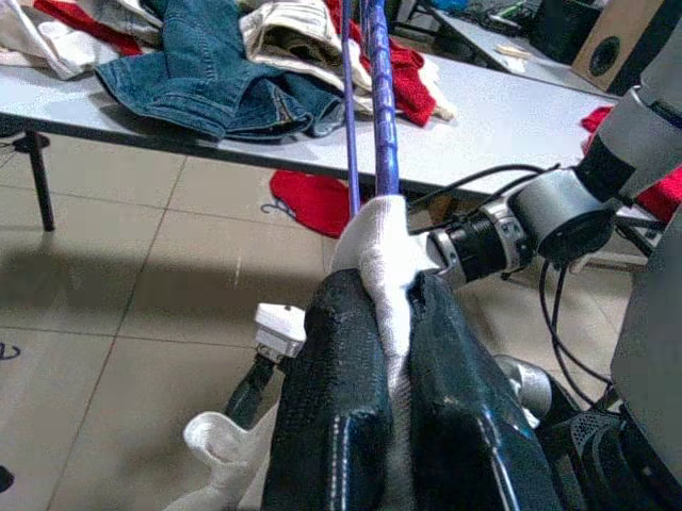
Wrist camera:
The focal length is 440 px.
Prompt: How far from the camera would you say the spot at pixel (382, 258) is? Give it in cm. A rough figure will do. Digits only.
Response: 8

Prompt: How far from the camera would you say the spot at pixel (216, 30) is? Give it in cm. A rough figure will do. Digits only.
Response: 59

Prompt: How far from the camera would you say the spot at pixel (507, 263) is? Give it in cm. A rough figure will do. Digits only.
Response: 34

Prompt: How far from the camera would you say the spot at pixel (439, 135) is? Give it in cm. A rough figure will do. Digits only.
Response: 67

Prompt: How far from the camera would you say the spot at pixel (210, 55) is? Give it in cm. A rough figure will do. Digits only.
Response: 55

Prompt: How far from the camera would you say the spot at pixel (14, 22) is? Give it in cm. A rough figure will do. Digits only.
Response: 51

